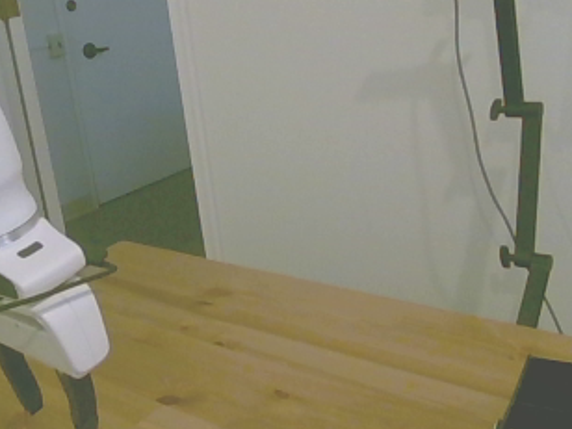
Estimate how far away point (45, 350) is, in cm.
62.3
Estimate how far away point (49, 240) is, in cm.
61.6
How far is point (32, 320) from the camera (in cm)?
62.3
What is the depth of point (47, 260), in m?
0.59
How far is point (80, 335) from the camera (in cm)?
59.6
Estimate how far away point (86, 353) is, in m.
0.60
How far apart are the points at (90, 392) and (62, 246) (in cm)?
15.0
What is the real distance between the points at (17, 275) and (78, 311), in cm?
5.8
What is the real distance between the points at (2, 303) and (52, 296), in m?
0.09
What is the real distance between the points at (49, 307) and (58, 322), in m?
0.01
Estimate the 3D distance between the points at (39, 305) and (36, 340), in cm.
6.3
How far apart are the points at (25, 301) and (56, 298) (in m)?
0.03
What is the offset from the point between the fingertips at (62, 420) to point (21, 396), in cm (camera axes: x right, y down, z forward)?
-4.3, -2.0, 1.2
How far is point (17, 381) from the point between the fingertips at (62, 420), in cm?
5.8
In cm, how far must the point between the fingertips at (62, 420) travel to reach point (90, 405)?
6.3
